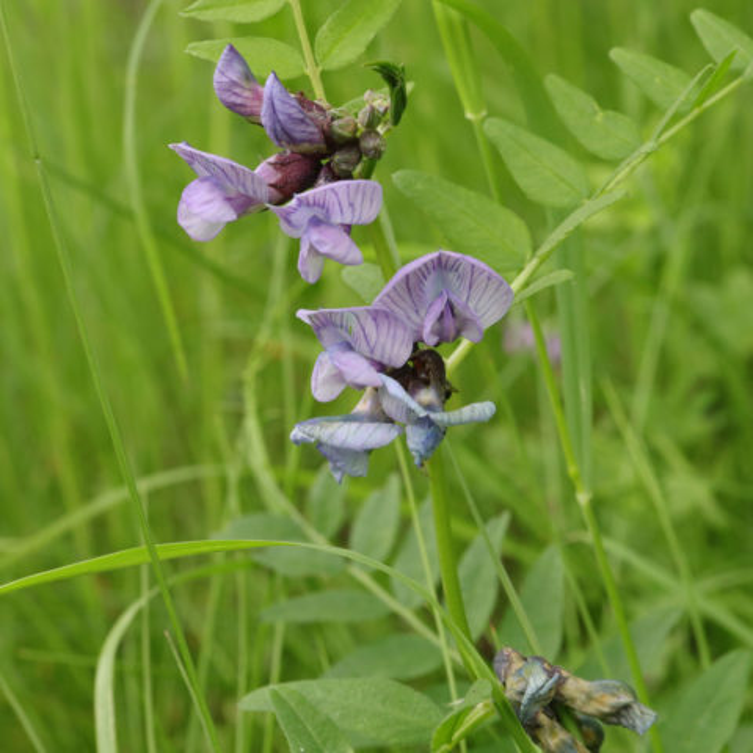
1. Does the flower cluster at (291, 171) measure wider than 2in across?
No.
2. The green leaflet at (363, 708) — how wide is it in reality, in inches?
0.3
3. Estimate depth: the plant stem at (446, 545). Use inches.
6.9
